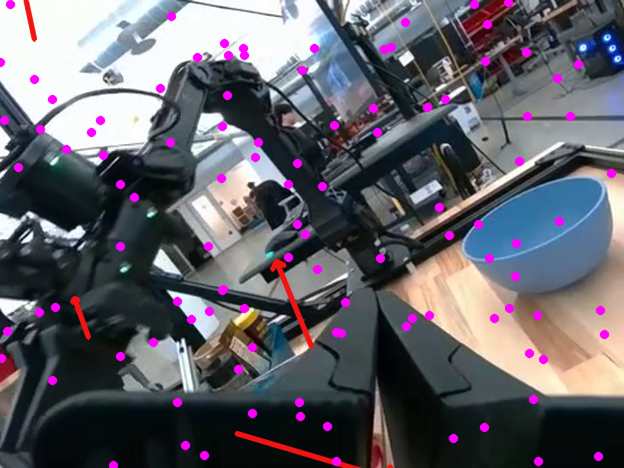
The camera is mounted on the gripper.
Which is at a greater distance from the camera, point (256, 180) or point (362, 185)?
Of the pair point (256, 180) and point (362, 185), the one farther out is point (256, 180).
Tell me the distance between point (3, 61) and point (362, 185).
The estimated distance from point (362, 185) to point (3, 61) is 356 cm.
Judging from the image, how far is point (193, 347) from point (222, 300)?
The distance separating point (193, 347) and point (222, 300) is roughly 11 cm.
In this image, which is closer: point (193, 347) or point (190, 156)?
Between point (193, 347) and point (190, 156), the one closer to the camera is point (190, 156).
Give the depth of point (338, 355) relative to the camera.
The camera is separated from point (338, 355) by 7 cm.
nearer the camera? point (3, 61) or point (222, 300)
Of point (3, 61) and point (222, 300), the camera is closer to point (222, 300).
